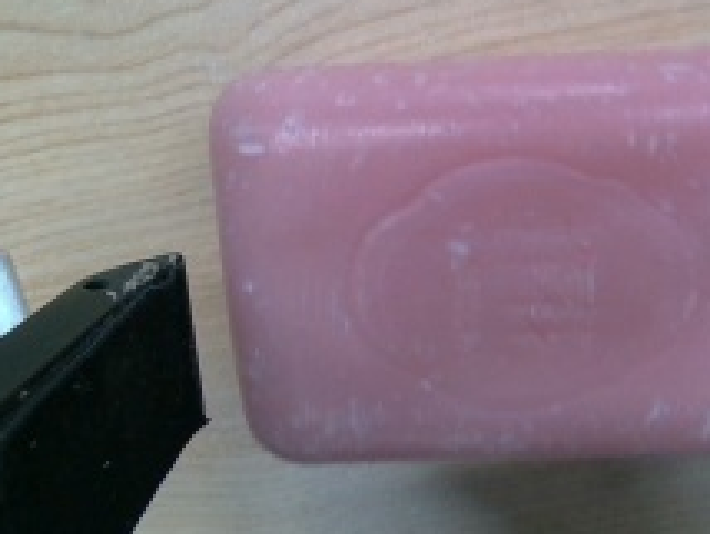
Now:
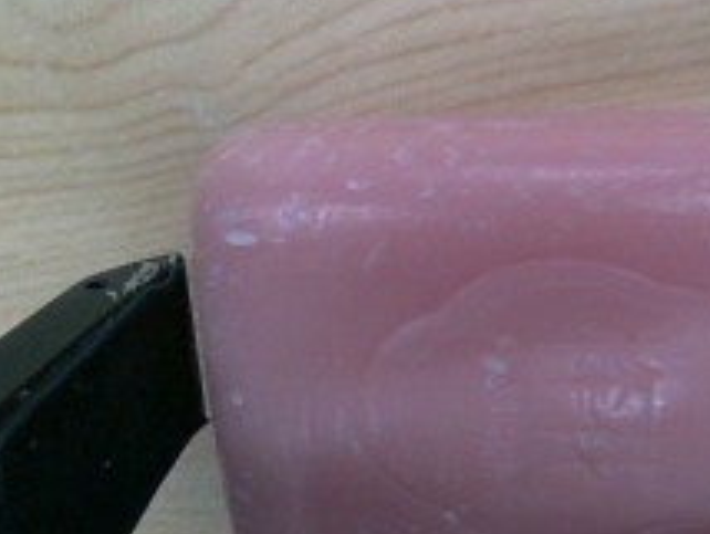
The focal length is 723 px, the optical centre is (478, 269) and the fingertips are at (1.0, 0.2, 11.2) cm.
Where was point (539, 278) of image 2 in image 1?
[494, 179]
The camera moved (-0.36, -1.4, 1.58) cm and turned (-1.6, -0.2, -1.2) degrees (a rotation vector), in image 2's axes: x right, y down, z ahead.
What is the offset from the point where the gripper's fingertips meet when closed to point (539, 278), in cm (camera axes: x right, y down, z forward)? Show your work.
In image 1: (494, 179)
Lens distortion: small
Without the rotation = (494, 179) rotated by (1.6, 0.2, 1.2) degrees = (499, 159)
Shift in y = 159 - 278 = -119 px
Pixels from centre = 159 - 269 = -110 px
Depth = (focal length * move down - pixels from centre * move ahead) / shift = (723 * (-1.4) - (-110) * 1.58) / (-119) = (-1012.2 - (-173.8)) / (-119) = -838.4 / (-119) = 7.0 cm
Right of the camera = (x - centre x) * depth / focal length = (539 - 478) * 7.0 / 723 = 0.6 cm
Down from the camera = (y - centre y) * depth / focal length = (278 - 269) * 7.0 / 723 = 0.1 cm
From the fingertips = (right, down, depth) - fingertips = (0.6, 0.1, 7.0) - (1.0, 0.2, 11.2) = (-0.4, -0.1, -4.2) cm
Would closing now pinch that exact spot? maybe
